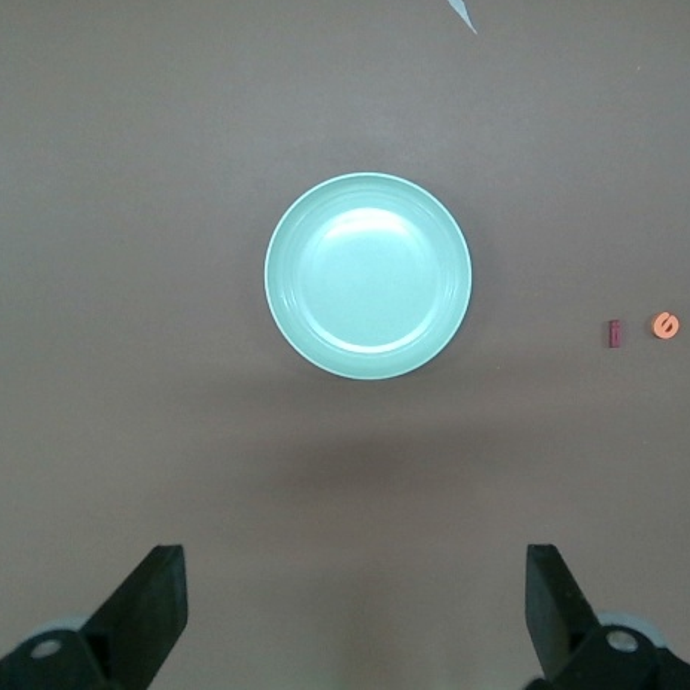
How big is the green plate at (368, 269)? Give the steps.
Real span ~ 19.6 cm
Edge pixels: (368, 173), (368, 378)
Span in pixels = 378 - 173 = 205 px
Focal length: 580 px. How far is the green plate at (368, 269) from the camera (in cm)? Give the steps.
Depth = focal length * real span / span in pixels = 580 * 19.6 / 205 = 55.5 cm
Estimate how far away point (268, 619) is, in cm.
63.4
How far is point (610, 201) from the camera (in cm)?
56.7
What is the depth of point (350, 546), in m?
0.62
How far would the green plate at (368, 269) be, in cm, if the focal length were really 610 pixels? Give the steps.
Depth = focal length * real span / span in pixels = 610 * 19.6 / 205 = 58.3 cm
